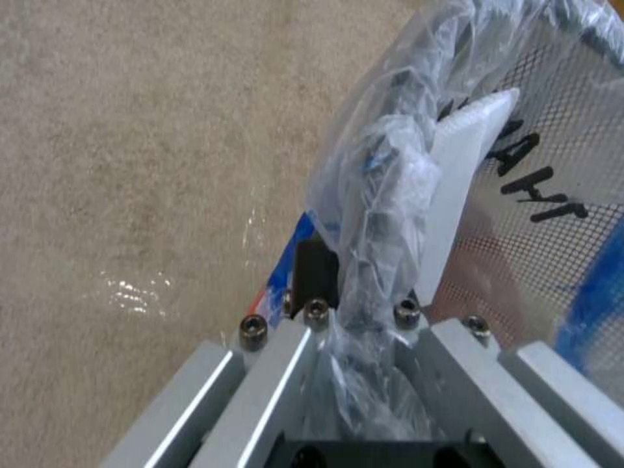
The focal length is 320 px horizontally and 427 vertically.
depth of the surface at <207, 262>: 0.407 metres
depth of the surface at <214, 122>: 0.481 metres
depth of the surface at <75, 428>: 0.315 metres
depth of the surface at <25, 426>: 0.305 metres
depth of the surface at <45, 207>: 0.373 metres
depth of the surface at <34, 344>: 0.327 metres
